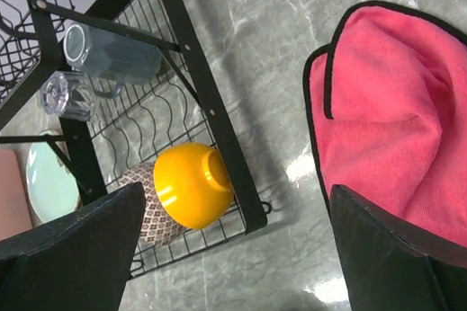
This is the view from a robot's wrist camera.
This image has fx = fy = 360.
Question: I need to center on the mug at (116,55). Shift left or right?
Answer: left

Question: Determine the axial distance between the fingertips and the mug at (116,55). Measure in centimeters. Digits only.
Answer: 30.9

